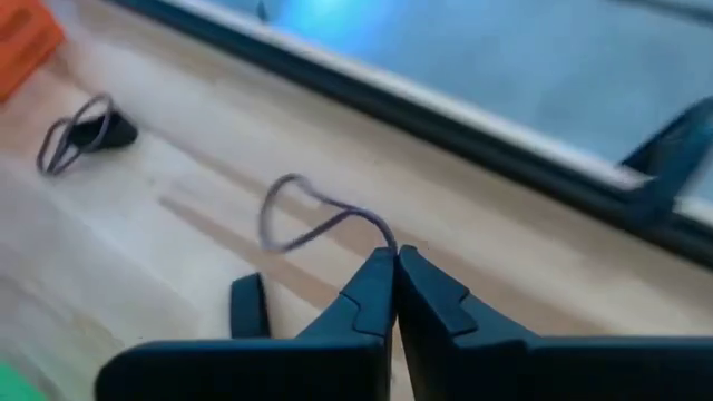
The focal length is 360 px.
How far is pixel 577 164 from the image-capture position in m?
0.235

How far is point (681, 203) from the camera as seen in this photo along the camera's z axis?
20.1 cm

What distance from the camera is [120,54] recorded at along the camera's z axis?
345 mm

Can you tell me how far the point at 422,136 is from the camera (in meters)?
0.268

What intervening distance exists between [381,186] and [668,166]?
17.5 cm

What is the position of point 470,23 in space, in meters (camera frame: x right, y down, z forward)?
(0.389, -0.647, 1.315)

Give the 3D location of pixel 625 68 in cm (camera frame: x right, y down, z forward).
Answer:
(84.8, -43.0, 116.2)

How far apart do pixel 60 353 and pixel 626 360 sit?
331 mm

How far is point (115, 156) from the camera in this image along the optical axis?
30.2cm

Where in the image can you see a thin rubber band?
(318, 221)

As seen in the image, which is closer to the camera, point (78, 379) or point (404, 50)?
point (78, 379)

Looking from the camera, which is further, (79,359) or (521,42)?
(521,42)

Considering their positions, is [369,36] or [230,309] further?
[369,36]

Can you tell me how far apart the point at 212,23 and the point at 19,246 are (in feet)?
0.792

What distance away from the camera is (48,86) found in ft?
1.120

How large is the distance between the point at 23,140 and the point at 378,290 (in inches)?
15.82

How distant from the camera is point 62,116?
326 millimetres

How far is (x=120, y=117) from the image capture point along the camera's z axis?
0.293 m
